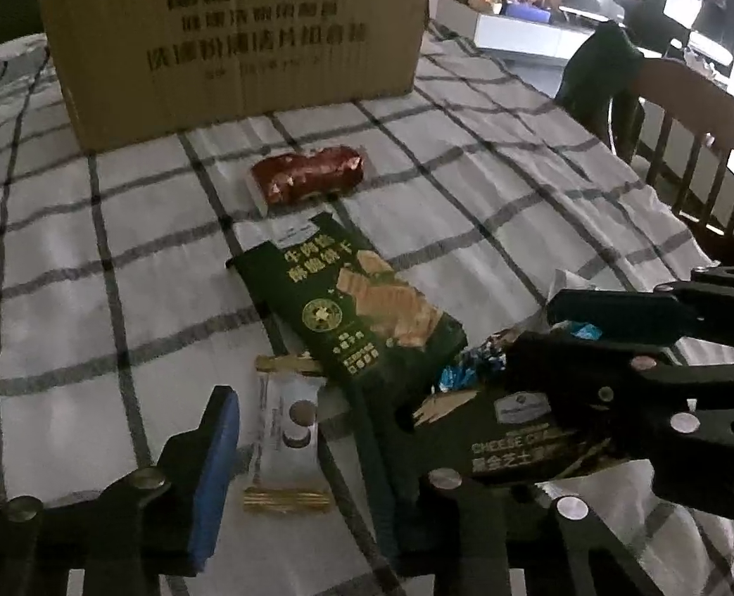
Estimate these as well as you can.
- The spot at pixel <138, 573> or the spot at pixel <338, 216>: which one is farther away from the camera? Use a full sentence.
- Comparing the spot at pixel <338, 216> and the spot at pixel <138, 573>, the more distant object is the spot at pixel <338, 216>.
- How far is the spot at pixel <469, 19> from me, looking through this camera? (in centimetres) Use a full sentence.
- The range from the camera to the spot at pixel <469, 19> is 187.3 centimetres.
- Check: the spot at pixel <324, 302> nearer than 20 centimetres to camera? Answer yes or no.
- yes
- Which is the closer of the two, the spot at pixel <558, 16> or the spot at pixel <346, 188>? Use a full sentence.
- Of the spot at pixel <558, 16> and the spot at pixel <346, 188>, the camera is closer to the spot at pixel <346, 188>.
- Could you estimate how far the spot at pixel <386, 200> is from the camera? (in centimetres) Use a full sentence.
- Along the camera's viewing axis, the spot at pixel <386, 200> is 21.5 centimetres out.
